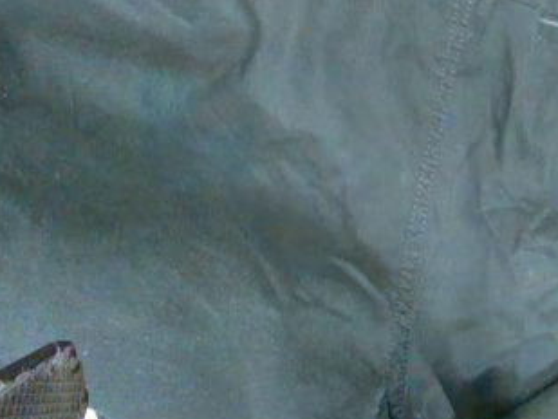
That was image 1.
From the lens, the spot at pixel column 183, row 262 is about 259 mm away.
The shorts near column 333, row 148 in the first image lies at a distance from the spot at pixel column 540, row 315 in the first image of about 153 mm.
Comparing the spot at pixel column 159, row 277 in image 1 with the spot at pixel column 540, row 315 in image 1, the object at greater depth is the spot at pixel column 540, row 315 in image 1.
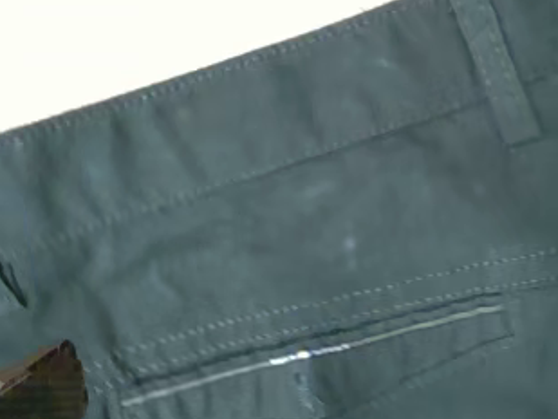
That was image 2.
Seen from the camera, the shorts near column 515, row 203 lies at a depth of 175 mm.
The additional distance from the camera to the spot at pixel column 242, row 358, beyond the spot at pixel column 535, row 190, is 34 mm.
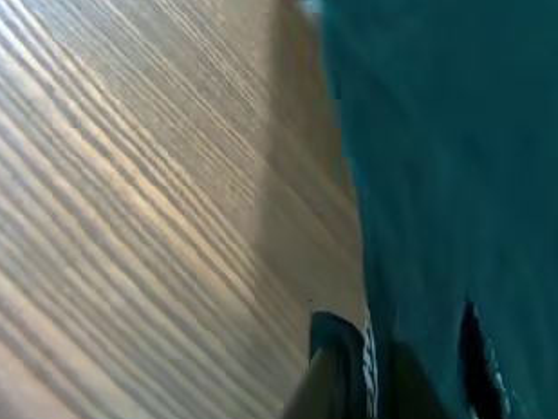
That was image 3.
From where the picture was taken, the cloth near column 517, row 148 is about 383 mm away.
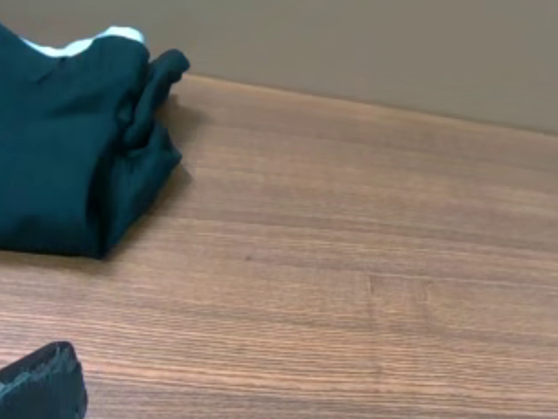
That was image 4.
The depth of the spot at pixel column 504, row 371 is 333 mm.
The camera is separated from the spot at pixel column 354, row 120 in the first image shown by 289 mm.
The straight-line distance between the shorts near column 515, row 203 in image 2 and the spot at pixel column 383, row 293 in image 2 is 51 mm.
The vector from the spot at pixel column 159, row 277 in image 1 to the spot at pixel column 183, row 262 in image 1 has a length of 12 mm.
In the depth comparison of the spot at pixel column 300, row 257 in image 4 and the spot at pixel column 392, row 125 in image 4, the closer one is the spot at pixel column 300, row 257 in image 4.
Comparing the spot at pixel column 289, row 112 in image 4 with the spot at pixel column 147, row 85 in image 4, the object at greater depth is the spot at pixel column 289, row 112 in image 4.
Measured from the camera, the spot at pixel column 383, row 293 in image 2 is 191 mm away.
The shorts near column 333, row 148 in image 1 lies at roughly 286 mm from the camera.
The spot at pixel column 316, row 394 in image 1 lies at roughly 277 mm from the camera.
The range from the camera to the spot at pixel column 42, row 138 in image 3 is 280 mm.
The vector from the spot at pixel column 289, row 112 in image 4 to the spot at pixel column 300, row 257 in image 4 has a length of 217 mm.
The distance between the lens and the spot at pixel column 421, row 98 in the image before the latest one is 348 mm.
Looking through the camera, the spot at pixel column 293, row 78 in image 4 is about 608 mm away.
